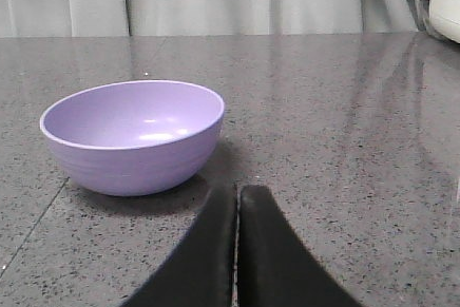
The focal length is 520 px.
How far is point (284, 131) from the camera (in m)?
0.490
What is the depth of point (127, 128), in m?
0.443
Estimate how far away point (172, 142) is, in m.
0.338
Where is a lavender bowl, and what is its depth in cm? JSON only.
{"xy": [133, 137], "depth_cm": 44.0}
